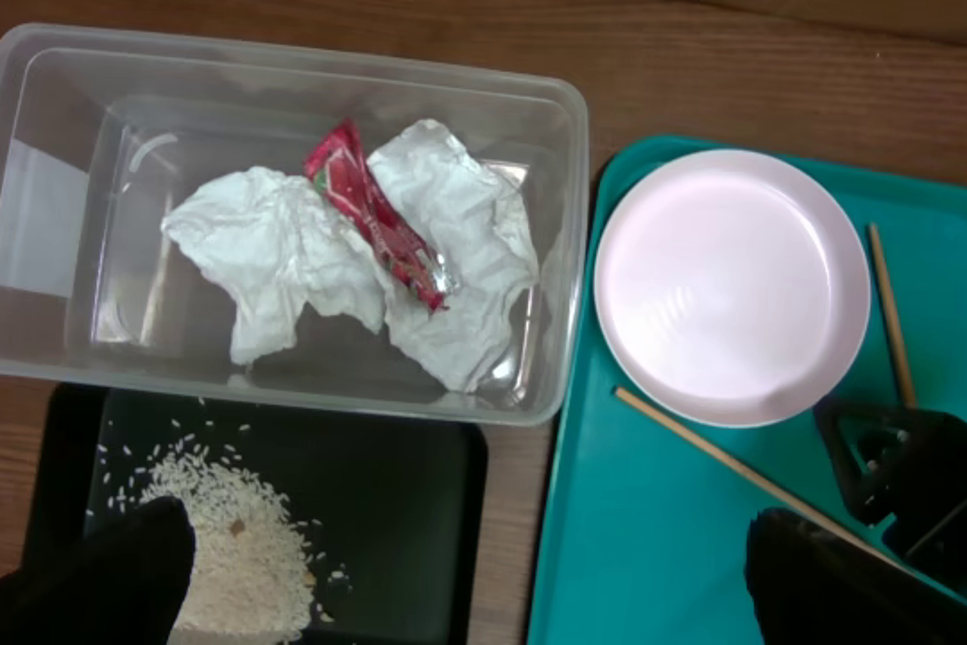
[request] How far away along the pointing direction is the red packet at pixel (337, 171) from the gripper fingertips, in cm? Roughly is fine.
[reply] 30 centimetres.
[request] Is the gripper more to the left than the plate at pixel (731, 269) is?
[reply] Yes.
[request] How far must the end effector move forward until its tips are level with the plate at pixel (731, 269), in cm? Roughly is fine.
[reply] 31 centimetres.
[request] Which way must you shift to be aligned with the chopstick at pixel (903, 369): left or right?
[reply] Right.
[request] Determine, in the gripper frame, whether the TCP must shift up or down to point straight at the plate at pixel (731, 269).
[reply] Down.
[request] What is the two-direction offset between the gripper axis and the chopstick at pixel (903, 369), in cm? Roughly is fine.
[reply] Right by 30 centimetres; down by 13 centimetres.
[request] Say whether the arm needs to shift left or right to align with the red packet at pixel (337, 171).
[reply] Left.
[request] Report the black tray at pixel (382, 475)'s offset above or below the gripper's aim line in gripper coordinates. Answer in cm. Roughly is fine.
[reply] Down by 19 centimetres.
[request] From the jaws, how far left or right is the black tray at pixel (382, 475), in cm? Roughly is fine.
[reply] Left by 6 centimetres.
